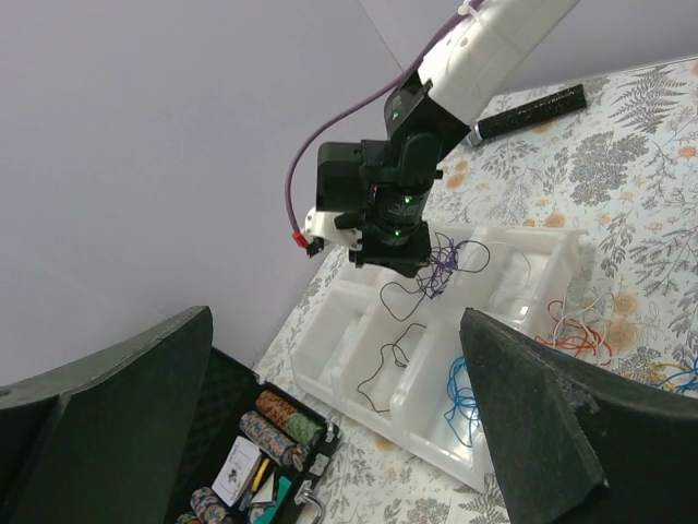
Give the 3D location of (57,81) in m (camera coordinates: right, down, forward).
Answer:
(-0.427, -0.278, 0.637)

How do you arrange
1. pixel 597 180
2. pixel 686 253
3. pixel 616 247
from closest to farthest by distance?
pixel 686 253
pixel 616 247
pixel 597 180

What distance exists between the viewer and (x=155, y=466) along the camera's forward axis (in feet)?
0.344

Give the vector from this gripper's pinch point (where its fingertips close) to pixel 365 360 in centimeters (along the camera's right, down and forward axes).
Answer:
(4.0, 12.5, 50.0)

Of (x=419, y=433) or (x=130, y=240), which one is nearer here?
(x=419, y=433)

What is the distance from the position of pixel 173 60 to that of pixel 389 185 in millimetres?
530

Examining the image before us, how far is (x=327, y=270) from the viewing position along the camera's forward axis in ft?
3.051

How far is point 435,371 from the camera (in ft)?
1.829

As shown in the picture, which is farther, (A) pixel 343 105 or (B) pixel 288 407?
(A) pixel 343 105

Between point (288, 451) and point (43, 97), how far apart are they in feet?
2.117

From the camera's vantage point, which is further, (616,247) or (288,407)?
(288,407)

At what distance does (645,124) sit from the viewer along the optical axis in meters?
0.645

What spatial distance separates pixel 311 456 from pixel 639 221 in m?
0.559

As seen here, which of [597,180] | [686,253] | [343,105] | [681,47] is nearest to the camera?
[686,253]

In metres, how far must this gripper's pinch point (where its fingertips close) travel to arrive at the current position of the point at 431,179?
0.296

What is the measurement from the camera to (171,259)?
771 millimetres

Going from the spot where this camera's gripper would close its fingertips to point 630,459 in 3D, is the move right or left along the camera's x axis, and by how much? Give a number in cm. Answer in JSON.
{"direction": "right", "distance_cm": 4.5}

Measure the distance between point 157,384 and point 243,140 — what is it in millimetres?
788

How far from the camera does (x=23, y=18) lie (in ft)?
1.987

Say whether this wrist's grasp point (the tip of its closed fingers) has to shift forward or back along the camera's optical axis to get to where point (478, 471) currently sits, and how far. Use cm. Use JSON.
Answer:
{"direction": "forward", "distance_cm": 32.0}

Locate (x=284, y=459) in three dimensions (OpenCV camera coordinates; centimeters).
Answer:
(-8.6, 29.4, 64.9)

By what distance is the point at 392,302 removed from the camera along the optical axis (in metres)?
0.645

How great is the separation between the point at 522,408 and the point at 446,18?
965 millimetres

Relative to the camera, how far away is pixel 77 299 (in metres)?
0.685

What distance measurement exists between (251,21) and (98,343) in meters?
0.649

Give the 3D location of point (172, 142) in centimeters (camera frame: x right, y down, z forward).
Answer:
(-29.5, -21.7, 74.9)

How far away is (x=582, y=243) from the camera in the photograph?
1.949 ft
